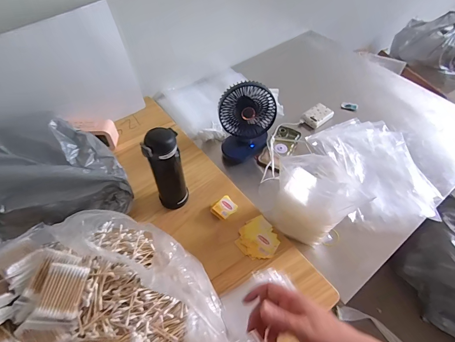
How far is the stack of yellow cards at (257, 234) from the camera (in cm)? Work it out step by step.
Endpoints: (244, 224), (272, 257)
Real size ≈ 9.3 cm
Size in the image = √((272 − 244)² + (257 − 224)²) = 43 px
Focal length ≈ 290 px
Depth = focal length × real size ÷ size in the image = 290 × 9.3 ÷ 43 = 62.7 cm
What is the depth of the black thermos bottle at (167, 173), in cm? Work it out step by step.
Endpoints: (156, 127), (172, 209)
Real size ≈ 17.4 cm
Size in the image = √((172 − 156)² + (209 − 127)²) = 84 px
Depth = focal length × real size ÷ size in the image = 290 × 17.4 ÷ 84 = 60.1 cm
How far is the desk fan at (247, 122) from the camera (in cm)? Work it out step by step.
Endpoints: (244, 81), (244, 161)
Real size ≈ 21.2 cm
Size in the image = 161 − 81 = 80 px
Depth = focal length × real size ÷ size in the image = 290 × 21.2 ÷ 80 = 76.8 cm
